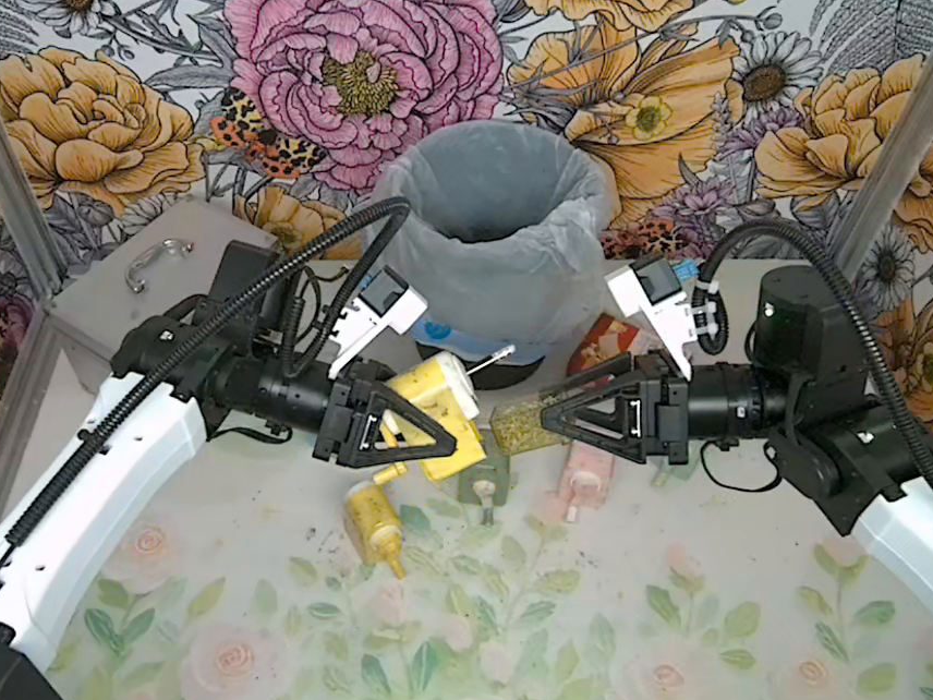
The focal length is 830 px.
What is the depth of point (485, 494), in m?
0.943
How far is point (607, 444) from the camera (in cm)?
60.4
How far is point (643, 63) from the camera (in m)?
1.027
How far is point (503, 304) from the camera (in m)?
0.947
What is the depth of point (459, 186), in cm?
107.0
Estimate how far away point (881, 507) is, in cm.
50.8
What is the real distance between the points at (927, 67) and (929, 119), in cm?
6.6
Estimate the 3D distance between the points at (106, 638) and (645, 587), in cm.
59.1
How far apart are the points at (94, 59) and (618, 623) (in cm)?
90.0
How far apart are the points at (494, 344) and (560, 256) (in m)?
0.153
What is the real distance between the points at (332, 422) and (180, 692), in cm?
42.7
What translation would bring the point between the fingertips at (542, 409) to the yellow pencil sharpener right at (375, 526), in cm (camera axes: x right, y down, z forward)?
-14.1, 14.3, 24.0
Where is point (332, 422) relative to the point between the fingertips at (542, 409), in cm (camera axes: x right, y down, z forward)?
-15.9, 0.7, -3.6
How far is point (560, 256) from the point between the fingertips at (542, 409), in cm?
28.4
